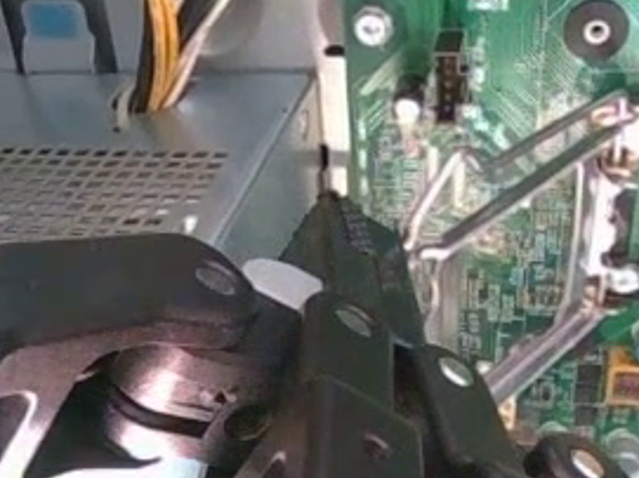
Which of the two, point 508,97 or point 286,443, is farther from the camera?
point 508,97

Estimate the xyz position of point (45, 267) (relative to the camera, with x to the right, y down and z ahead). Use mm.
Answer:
(-30, 3, 100)

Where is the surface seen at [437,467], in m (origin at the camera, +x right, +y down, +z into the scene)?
(0.014, 0.027, 0.111)

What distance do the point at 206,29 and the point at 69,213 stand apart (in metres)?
0.050

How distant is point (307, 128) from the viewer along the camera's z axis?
0.210 metres

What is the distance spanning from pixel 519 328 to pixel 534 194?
38 mm

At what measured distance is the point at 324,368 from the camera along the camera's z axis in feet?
0.358

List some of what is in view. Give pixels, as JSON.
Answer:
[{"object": "green board", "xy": [626, 469]}]

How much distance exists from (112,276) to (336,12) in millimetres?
116

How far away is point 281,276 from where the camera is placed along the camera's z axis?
13.6cm

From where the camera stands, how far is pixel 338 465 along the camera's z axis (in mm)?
88

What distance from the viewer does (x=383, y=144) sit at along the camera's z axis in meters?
0.209

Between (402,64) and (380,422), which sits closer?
(380,422)

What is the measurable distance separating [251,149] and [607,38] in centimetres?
7.2

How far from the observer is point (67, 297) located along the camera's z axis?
97 mm

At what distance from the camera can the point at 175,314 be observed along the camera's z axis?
106 mm

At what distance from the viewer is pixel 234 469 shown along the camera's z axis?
4.53 inches
